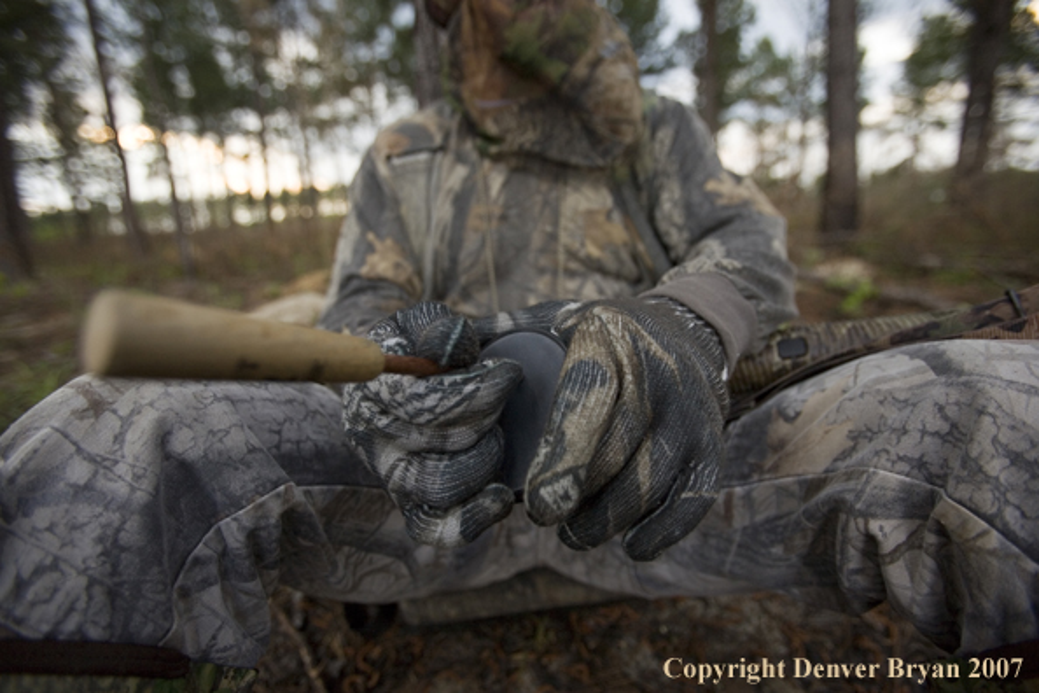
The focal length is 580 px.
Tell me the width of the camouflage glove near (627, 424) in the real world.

About 102 mm

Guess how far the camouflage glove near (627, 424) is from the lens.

About 337 mm

